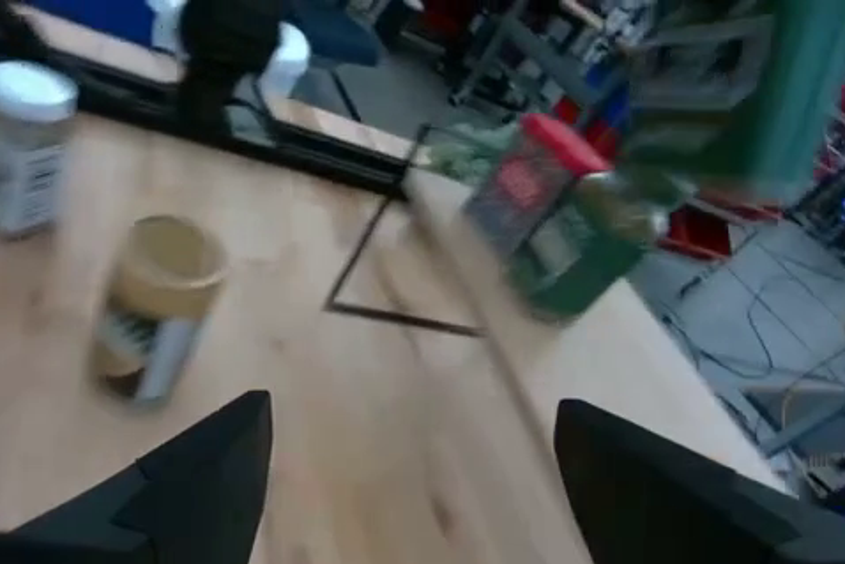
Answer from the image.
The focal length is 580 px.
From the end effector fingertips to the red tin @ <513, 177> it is 307 millimetres.
